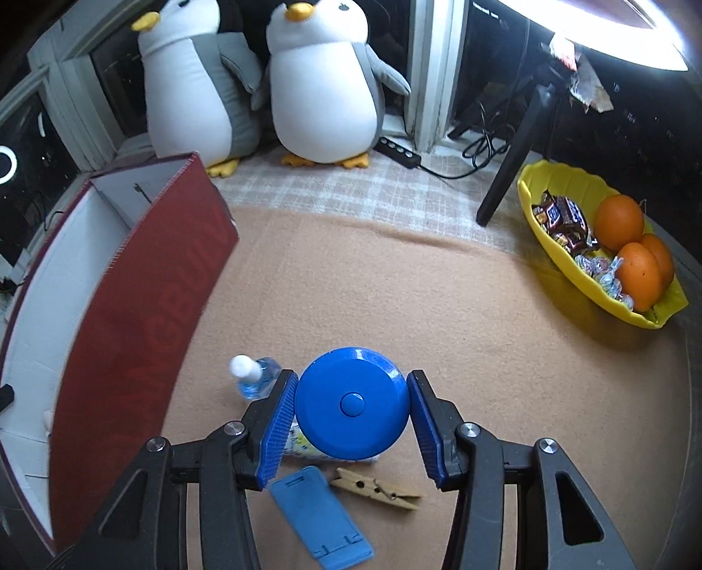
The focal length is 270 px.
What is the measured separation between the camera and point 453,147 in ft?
1.05

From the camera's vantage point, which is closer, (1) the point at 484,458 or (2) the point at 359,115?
(1) the point at 484,458

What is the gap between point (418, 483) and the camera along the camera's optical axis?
0.458 feet

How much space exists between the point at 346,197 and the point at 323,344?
15.6cm

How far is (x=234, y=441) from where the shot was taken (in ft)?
0.22

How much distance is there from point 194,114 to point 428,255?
0.30 m

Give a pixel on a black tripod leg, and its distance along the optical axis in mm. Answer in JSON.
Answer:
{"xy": [510, 157], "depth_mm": 203}

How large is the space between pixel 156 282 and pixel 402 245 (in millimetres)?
196

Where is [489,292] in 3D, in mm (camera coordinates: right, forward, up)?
(116, 210, -5)

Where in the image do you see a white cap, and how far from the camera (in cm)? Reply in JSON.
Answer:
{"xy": [254, 375], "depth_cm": 13.6}

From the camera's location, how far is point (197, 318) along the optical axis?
0.20 metres

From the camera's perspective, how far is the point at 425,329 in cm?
19.6

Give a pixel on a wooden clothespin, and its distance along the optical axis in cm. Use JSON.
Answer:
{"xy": [377, 488], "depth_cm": 13.2}

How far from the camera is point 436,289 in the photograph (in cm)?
21.3

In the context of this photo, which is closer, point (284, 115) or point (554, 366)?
point (554, 366)

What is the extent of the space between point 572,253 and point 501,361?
14.4cm

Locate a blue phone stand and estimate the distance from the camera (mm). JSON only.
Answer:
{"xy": [321, 515], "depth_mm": 127}

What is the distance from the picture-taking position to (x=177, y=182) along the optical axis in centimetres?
14.8

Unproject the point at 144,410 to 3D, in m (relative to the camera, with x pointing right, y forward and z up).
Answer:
(-0.147, 0.138, -0.085)

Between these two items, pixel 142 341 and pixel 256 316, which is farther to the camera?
pixel 256 316

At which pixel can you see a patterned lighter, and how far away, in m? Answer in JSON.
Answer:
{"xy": [299, 446], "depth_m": 0.147}

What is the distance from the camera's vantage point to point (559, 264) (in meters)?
0.19

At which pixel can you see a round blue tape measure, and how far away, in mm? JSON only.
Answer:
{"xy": [352, 408], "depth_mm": 101}
